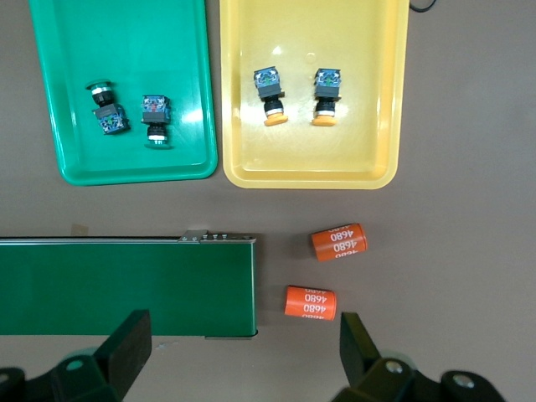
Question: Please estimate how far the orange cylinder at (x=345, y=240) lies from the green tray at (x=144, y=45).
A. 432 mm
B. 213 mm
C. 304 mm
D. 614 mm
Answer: A

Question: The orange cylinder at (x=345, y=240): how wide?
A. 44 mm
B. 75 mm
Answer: A

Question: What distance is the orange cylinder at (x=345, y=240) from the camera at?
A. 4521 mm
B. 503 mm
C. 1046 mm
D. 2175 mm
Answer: B

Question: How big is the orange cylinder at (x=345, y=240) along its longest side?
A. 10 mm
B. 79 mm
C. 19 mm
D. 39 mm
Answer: B

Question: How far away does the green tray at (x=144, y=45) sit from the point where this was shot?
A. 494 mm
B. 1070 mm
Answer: A

